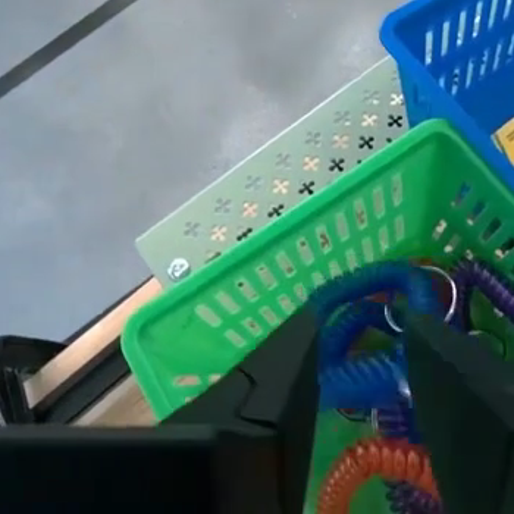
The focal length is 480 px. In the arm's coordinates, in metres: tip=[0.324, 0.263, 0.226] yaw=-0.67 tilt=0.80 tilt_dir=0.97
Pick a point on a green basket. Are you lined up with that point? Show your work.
Green basket: at (287, 265)
Going straight down, the gripper lands at: (360, 364)
Gap right in the picture ≈ -0.020 m
Gap up in the picture ≈ 0.029 m
Picture right, in the arm's axes = (cos(yaw), sin(yaw)) = (cos(-0.67), sin(-0.67)) = (0.784, -0.621)
Picture up, in the arm's axes = (-sin(yaw), cos(yaw)) = (0.621, 0.784)
Move = gap right × picture right + gap up × picture up = -0.020 × (0.784, -0.621) + 0.029 × (0.621, 0.784) = (0.002, 0.035) m
Target = tip + move = (0.324, 0.263) + (0.002, 0.035) = (0.326, 0.298) m
Distance to move = √(0.002² + 0.035²) = 0.035 m
Lined up (within 0.02 m)? 0.035 ≥ 0.02, so no
